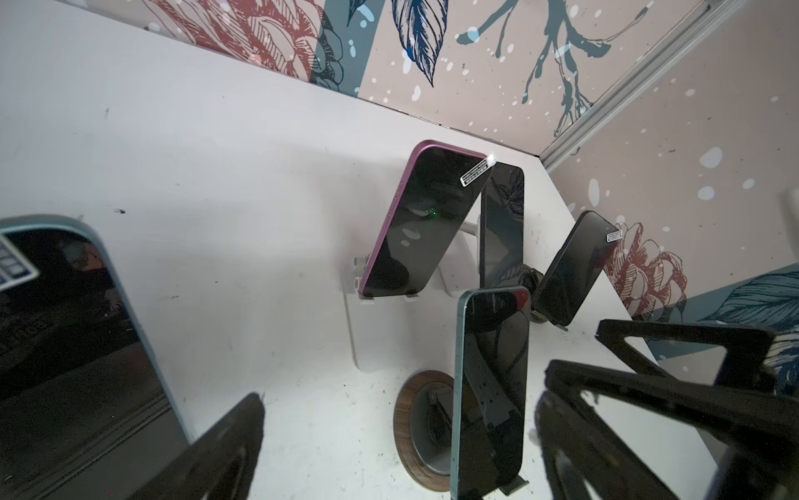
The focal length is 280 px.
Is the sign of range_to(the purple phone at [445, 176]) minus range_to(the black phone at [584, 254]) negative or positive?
negative

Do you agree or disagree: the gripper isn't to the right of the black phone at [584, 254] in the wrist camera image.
agree

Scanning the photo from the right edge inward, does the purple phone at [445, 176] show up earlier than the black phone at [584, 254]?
no

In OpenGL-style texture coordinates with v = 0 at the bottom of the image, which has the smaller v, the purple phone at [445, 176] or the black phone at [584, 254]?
the black phone

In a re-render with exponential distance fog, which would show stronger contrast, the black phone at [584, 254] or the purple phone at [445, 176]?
the purple phone

